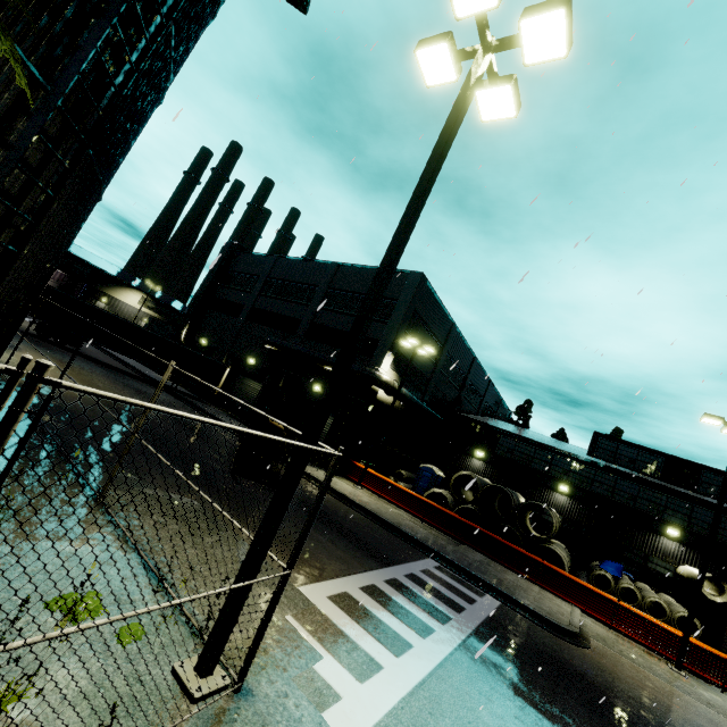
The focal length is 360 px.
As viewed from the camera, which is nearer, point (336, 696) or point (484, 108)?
point (336, 696)

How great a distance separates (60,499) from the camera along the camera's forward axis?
688cm

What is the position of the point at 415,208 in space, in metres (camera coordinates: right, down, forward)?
(0.76, -2.27, 5.32)

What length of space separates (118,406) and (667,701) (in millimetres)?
22483

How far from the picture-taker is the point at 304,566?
8922mm

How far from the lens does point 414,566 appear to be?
498 inches

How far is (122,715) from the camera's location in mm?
3604

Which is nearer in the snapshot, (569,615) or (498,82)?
(498,82)

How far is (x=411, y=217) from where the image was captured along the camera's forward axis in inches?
208

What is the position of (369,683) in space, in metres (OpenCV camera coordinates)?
(0.10, 5.12, 5.82)

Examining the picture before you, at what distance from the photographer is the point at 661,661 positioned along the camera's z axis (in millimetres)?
14078

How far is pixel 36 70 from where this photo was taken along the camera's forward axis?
4902 mm

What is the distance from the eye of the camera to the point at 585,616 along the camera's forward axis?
15867mm

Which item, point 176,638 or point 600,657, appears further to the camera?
point 600,657

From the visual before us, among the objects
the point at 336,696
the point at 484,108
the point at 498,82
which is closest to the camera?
the point at 336,696

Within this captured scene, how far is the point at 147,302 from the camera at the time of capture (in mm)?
56000

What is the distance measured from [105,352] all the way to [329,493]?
99.0 ft

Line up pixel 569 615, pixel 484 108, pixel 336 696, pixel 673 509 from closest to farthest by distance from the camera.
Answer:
pixel 336 696 → pixel 484 108 → pixel 569 615 → pixel 673 509

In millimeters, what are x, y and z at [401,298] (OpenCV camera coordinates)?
(2704, -4641, 25828)

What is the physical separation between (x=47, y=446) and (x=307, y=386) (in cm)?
1889

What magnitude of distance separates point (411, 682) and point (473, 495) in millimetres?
23463

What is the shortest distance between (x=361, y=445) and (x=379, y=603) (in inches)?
662

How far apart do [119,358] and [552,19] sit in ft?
127
